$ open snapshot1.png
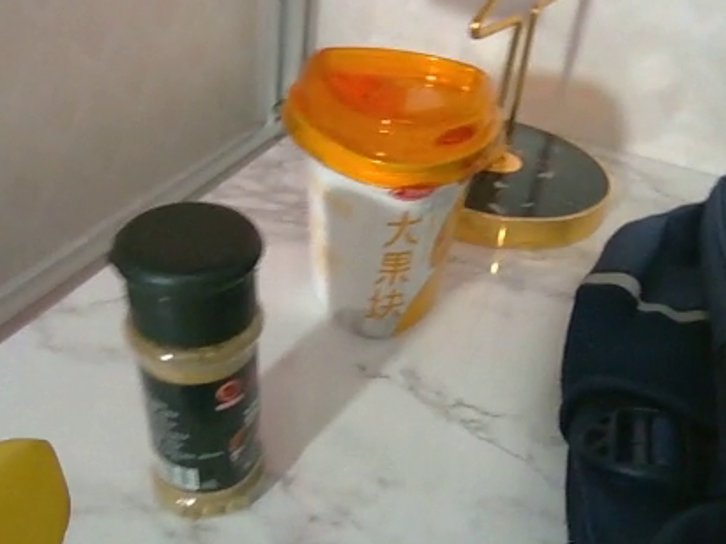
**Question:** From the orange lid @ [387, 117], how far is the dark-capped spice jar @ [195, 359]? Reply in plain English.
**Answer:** Roughly 12.7 cm in a straight line.

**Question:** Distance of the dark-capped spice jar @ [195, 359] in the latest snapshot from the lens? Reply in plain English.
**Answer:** 19.8 cm or so.

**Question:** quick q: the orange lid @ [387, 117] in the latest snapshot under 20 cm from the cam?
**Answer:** Nope

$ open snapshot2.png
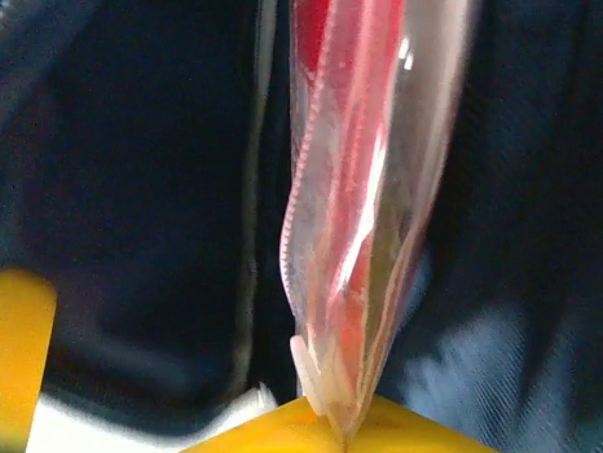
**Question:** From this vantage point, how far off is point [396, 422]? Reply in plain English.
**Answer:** Roughly 7.6 cm from the viewpoint.

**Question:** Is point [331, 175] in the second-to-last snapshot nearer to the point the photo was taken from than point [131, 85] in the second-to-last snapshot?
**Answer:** Yep

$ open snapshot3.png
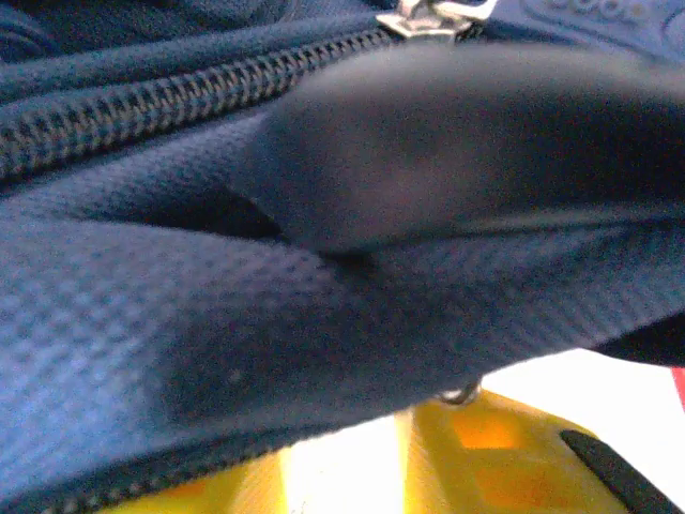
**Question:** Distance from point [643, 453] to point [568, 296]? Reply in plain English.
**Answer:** I'd say 20.3 cm.

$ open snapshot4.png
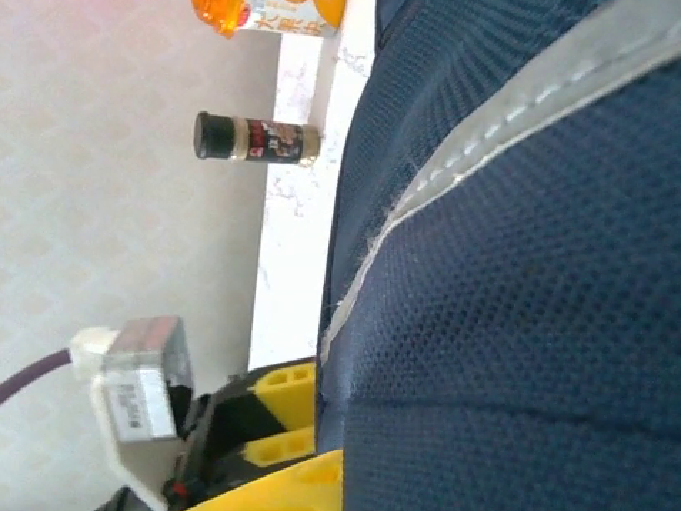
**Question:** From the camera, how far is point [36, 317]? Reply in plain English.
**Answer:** Approximately 64.8 cm.

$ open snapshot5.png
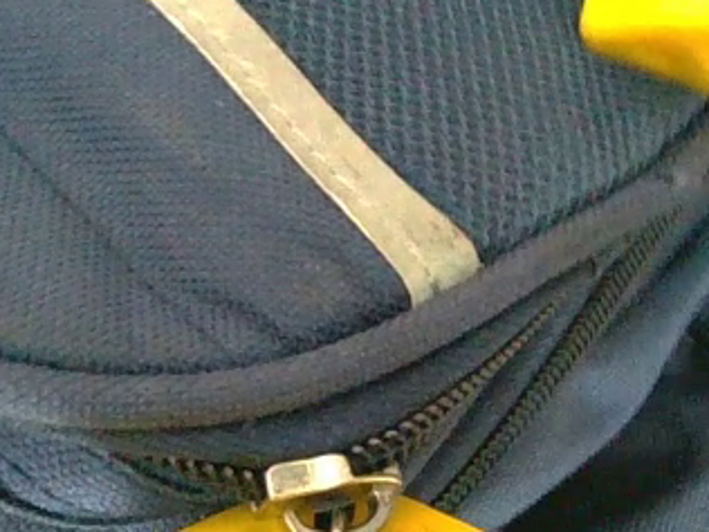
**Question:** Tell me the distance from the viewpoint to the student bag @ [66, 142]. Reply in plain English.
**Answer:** 8.3 cm.

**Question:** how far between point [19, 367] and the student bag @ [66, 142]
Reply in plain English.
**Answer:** 2.2 cm

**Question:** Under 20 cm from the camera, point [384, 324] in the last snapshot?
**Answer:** Yep

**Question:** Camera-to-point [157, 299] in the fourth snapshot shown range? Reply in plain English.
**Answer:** I'd say 70.3 cm.

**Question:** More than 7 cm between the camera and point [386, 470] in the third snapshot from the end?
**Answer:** Yep

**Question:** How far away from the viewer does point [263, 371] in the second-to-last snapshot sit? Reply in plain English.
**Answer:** I'd estimate 30.0 cm.

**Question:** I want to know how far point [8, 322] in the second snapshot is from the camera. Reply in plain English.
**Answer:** It's 12.7 cm away.

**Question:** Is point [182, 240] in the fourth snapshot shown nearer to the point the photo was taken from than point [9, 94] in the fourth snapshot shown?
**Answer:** Nope

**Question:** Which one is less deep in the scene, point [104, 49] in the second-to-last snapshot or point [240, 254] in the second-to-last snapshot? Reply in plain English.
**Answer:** Point [104, 49] in the second-to-last snapshot is closer.

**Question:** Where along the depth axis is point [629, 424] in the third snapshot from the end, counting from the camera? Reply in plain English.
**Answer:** Looks like 20.4 cm.

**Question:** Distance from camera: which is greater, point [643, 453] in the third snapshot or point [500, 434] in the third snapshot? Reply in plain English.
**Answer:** That's point [643, 453] in the third snapshot.

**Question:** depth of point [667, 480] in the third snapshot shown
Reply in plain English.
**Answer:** Estimated at 19.7 cm.

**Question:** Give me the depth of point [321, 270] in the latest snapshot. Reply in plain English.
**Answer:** Its depth is about 8.0 cm.

